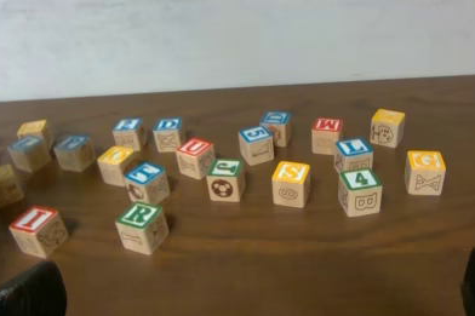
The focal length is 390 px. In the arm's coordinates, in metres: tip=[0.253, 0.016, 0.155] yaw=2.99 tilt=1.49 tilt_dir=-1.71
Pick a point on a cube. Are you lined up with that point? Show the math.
Cube: at (424, 167)
Where the gripper would land if lowered straight down: below the picture
Error right in the picture ≈ 0.142 m
Error up in the picture ≈ 0.237 m
Picture right, in the arm's axes = (cos(yaw), sin(yaw)) = (cos(2.99), sin(2.99)) = (-0.989, 0.151)
Picture up, in the arm's axes = (-sin(yaw), cos(yaw)) = (-0.151, -0.989)
Move = error right × picture right + error up × picture up = 0.142 × (-0.989, 0.151) + 0.237 × (-0.151, -0.989) = (-0.176, -0.213) m
New position = tip + move = (0.253, 0.016) + (-0.176, -0.213) = (0.077, -0.197) m
Length of the move = √((-0.176)² + (-0.213)²) = 0.276 m
Lined up (within 0.02 m)? 0.276 ≥ 0.02, so no
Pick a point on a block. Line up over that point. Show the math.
Block: at (39, 233)
Where the gripper would land if lowered straight down: below the picture
Error right in the picture ≈ -0.194 m
Error up in the picture ≈ 0.184 m
Picture right, in the arm's axes = (cos(yaw), sin(yaw)) = (cos(2.99), sin(2.99)) = (-0.989, 0.151)
Picture up, in the arm's axes = (-sin(yaw), cos(yaw)) = (-0.151, -0.989)
Move = error right × picture right + error up × picture up = -0.194 × (-0.989, 0.151) + 0.184 × (-0.151, -0.989) = (0.164, -0.211) m
New position = tip + move = (0.253, 0.016) + (0.164, -0.211) = (0.417, -0.195) m
Length of the move = √(0.164² + (-0.211)²) = 0.267 m
Lined up before the move (within 0.02 m)? 0.267 ≥ 0.02, so no
